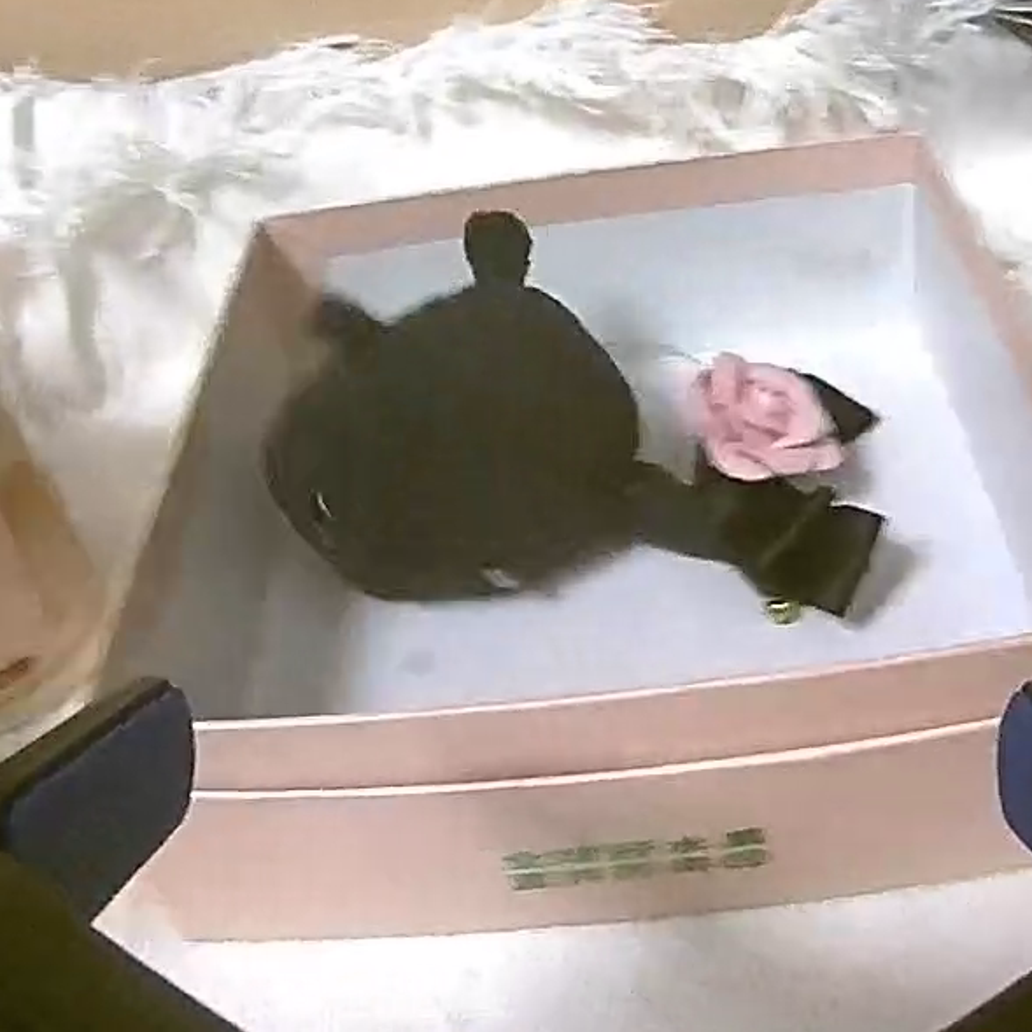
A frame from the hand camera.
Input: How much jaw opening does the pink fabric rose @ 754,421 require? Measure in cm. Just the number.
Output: 3.4
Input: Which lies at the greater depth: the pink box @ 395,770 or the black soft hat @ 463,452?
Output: black soft hat
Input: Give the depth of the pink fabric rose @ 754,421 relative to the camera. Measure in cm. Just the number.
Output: 31.4
